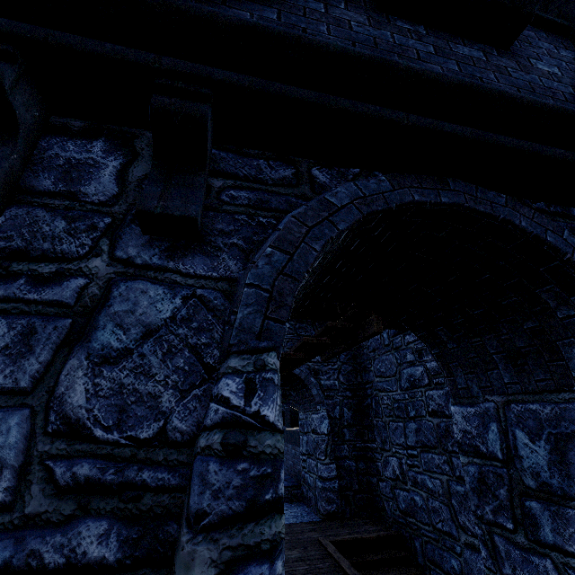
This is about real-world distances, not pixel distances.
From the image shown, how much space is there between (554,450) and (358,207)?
2.96 meters

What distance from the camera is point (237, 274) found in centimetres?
168

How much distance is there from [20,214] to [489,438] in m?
4.68

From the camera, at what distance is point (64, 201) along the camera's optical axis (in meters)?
1.62

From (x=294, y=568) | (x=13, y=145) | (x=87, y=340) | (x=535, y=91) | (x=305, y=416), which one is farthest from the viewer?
(x=305, y=416)

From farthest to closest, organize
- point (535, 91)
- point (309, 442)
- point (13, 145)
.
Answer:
point (309, 442) → point (535, 91) → point (13, 145)

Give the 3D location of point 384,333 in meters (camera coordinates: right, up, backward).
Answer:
(2.89, -1.39, -8.61)

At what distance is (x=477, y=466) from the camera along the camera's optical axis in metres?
3.44

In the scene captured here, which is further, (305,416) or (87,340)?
(305,416)

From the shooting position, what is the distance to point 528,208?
2441mm

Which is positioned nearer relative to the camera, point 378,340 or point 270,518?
point 270,518

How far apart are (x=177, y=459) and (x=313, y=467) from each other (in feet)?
30.2

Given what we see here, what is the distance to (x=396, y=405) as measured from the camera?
7723 millimetres

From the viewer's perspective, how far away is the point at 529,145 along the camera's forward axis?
2.21 m

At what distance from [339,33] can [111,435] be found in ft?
9.47

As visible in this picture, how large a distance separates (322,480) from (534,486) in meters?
6.64

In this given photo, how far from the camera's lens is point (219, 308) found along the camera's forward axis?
1573 millimetres

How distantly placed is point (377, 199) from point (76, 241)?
190cm

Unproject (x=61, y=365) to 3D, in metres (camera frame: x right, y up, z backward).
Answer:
(-1.02, -0.35, -1.30)

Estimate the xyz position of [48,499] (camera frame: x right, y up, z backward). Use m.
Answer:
(-0.93, -0.82, -1.11)

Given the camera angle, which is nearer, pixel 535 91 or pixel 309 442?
pixel 535 91

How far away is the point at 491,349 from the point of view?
3.27m

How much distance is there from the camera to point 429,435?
6.47 meters
